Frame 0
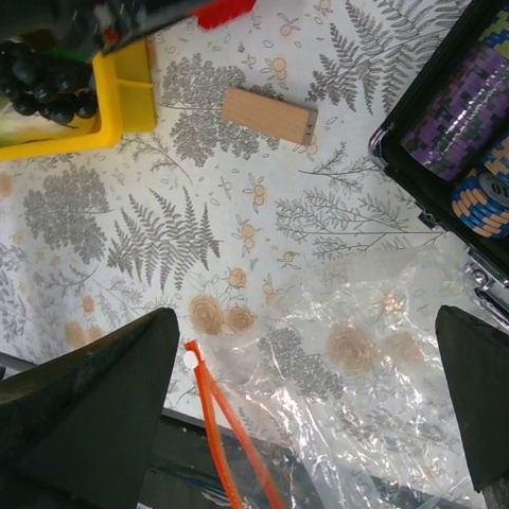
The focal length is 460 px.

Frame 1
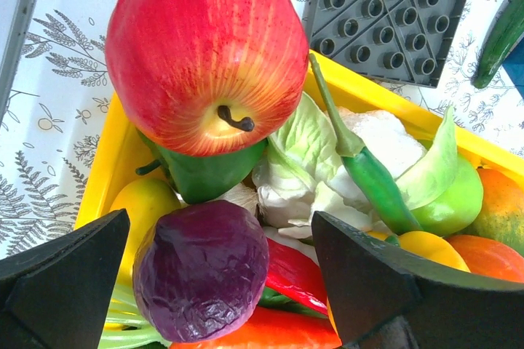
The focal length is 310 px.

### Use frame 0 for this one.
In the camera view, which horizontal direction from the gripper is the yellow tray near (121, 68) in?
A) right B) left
B

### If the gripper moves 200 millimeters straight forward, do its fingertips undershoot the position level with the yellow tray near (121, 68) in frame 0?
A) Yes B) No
A

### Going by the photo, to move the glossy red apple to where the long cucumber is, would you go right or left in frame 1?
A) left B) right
B

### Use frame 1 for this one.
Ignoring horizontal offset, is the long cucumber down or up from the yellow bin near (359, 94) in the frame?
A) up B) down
A

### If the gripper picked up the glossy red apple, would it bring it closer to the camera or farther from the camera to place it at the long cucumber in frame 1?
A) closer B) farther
B

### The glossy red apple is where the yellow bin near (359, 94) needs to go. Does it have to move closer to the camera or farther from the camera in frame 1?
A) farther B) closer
B

